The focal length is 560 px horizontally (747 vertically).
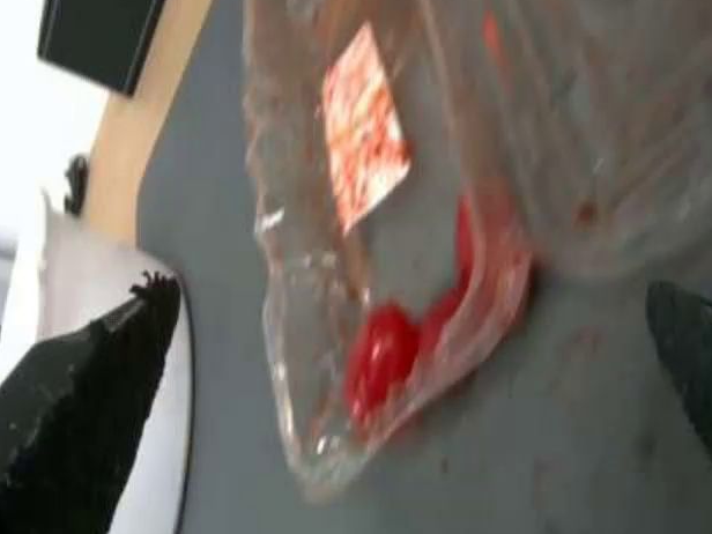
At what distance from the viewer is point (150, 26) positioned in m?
0.60

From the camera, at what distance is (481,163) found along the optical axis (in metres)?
0.18

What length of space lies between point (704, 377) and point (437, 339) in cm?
8.1

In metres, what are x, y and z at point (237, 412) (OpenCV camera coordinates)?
(-0.062, 0.057, 0.295)

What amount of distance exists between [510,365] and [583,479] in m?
0.03

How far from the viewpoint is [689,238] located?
4.94 inches

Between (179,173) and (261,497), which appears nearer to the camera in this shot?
(261,497)

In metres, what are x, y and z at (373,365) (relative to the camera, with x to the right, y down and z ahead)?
(0.006, 0.024, 0.182)

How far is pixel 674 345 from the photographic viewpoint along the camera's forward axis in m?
0.11

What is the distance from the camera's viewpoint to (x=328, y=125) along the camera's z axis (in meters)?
0.25

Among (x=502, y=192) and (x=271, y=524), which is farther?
(x=271, y=524)

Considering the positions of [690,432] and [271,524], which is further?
[271,524]

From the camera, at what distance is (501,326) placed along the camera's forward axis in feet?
0.53

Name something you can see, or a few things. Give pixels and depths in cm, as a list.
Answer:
- tray [460, 113]: 18.7 cm

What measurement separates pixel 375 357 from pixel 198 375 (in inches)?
7.58

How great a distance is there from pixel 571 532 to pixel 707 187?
0.07 m

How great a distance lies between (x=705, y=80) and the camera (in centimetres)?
12.7

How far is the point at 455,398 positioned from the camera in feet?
0.58
